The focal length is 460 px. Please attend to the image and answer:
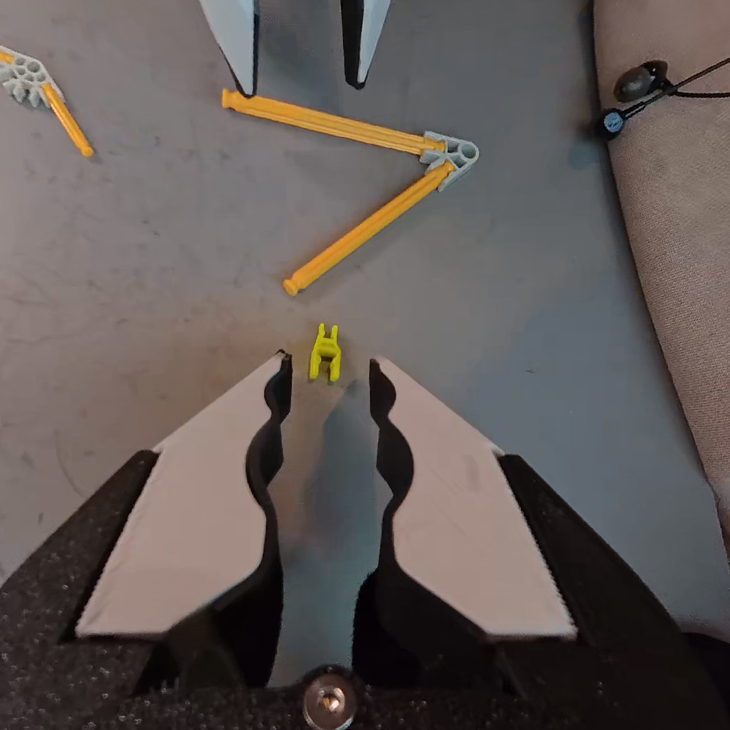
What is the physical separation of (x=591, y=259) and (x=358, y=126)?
0.373 feet

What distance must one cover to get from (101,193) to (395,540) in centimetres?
15.2

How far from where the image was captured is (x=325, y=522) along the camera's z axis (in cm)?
15.0

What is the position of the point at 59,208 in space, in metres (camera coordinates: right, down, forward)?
(-0.101, -0.050, 0.151)

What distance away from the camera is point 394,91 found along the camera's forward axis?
204 millimetres

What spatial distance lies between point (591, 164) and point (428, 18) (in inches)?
3.79

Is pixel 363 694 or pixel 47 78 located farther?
pixel 47 78

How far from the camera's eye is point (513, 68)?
0.227 meters

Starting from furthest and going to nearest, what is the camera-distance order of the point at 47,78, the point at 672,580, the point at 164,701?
1. the point at 672,580
2. the point at 47,78
3. the point at 164,701

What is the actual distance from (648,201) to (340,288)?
5.47 inches

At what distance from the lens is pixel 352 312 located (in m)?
0.173

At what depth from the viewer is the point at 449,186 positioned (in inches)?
7.91

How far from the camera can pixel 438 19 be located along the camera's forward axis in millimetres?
221

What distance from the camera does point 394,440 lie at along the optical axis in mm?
105

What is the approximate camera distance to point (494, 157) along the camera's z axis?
0.211 m

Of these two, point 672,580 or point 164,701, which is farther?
point 672,580

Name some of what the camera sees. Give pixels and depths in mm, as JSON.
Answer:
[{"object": "small yellow clip", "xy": [325, 353], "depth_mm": 161}, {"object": "grey table", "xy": [86, 217], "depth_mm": 153}]

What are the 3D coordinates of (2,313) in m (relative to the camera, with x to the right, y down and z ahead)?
(-0.112, -0.015, 0.138)
